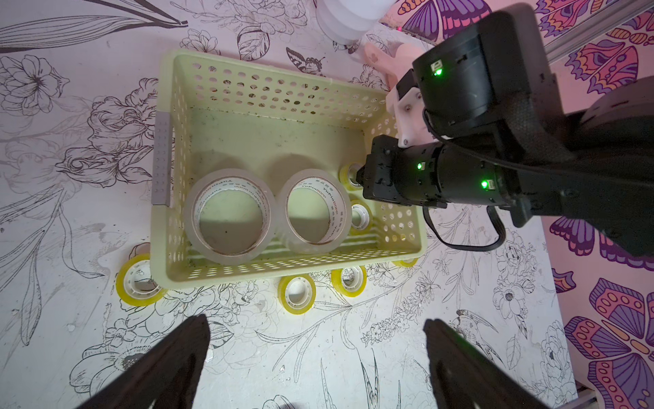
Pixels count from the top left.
| the small yellow roll at (351, 287) offset from gripper (L/R) | right: 4.8 centimetres |
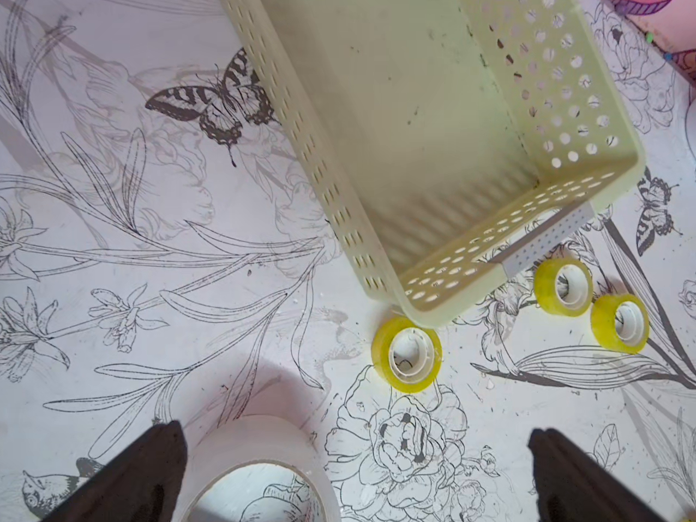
| the pale yellow-green storage box at (415, 35) offset from gripper (L/R) | right: 4.9 centimetres |
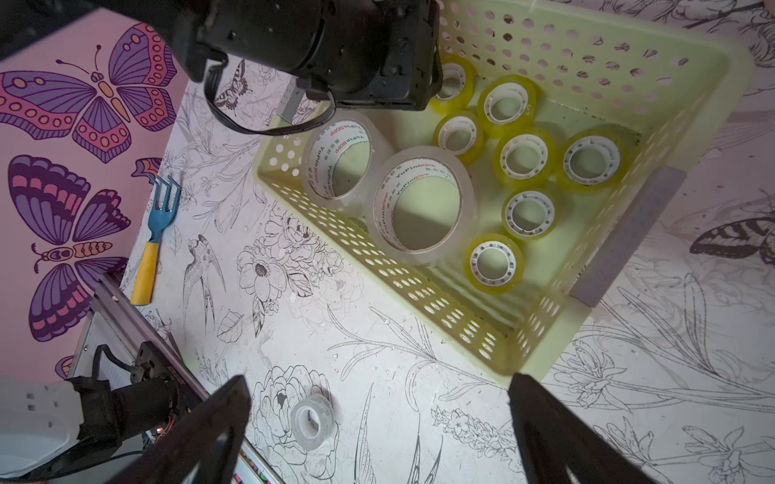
| the yellow roll at (499, 283) offset from gripper (L/R) | right: 10.0 centimetres |
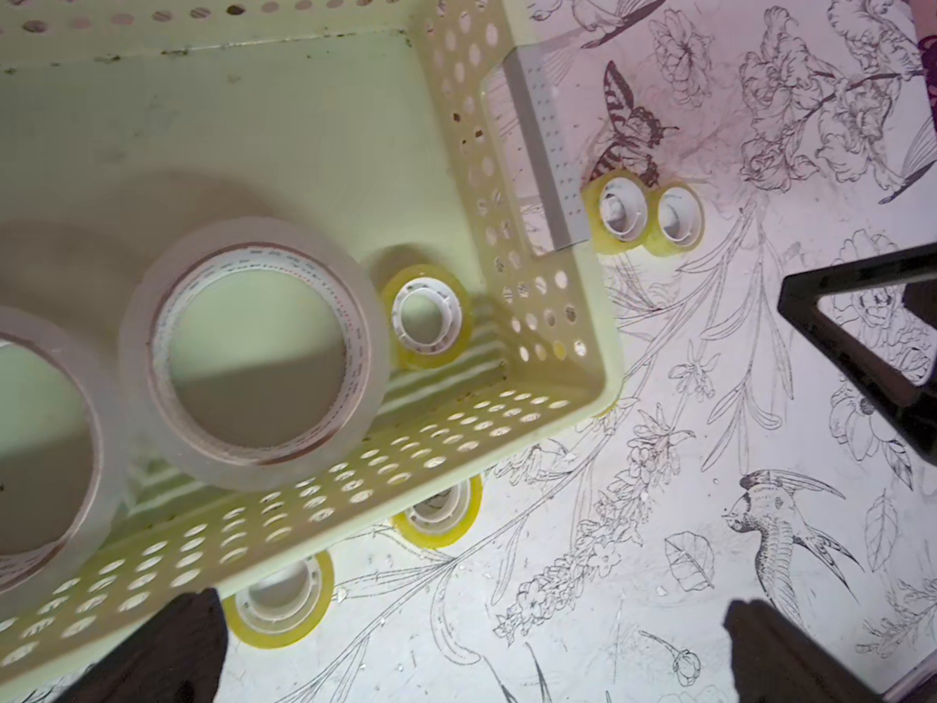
| the small yellow roll at (423, 285) offset from gripper (L/R) | left: 2.7 centimetres |
